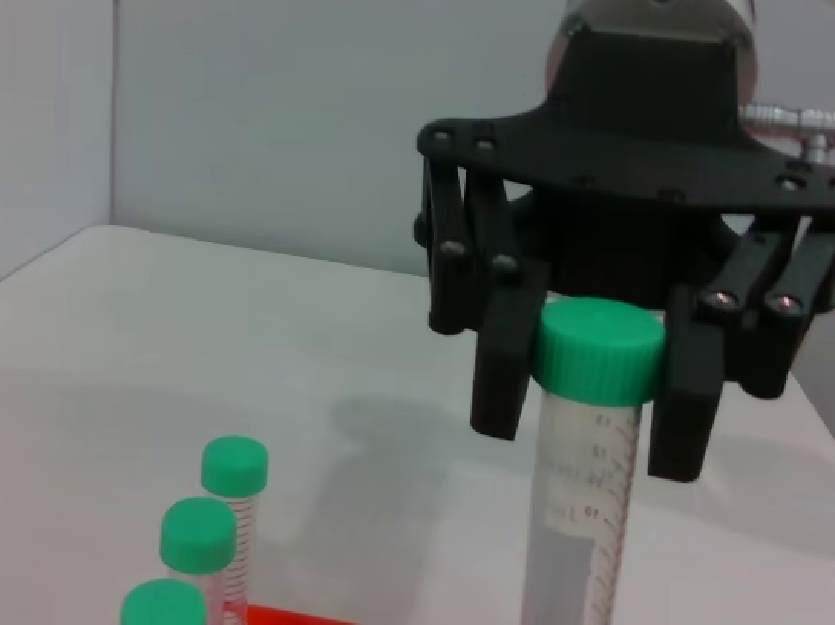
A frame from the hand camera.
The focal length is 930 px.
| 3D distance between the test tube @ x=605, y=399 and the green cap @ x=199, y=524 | 121mm |
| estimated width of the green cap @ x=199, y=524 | 20mm |
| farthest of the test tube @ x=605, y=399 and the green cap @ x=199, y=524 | The green cap |
